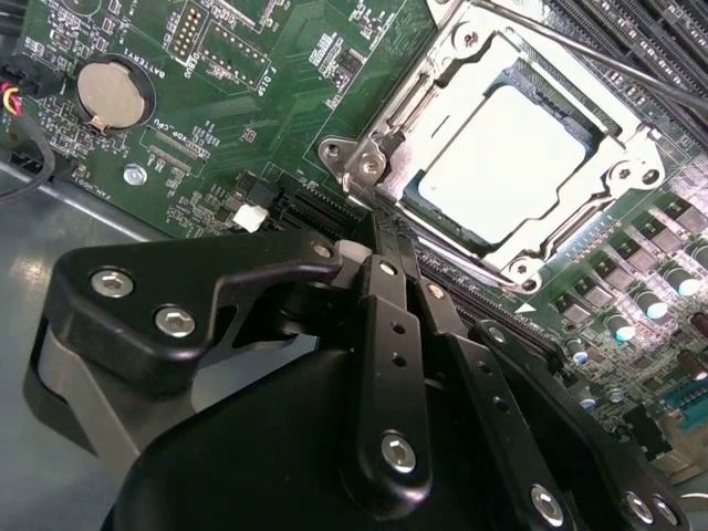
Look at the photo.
What depth does the camera see the surface at column 84, row 30 at in centimeters?
Answer: 12.8
Where along the depth axis is the surface at column 627, row 129, counting from the camera in centimeters?
Answer: 13.9
how far is the surface at column 84, row 30 from the surface at column 541, row 332 in real life
Report lengths in centimeters.
Answer: 19.8
How far is the surface at column 481, row 361 from me, looking through this camera in centimeters?
Answer: 9.5
Depth to the surface at column 431, row 207, please. Report lengths in centimeters.
Answer: 15.5
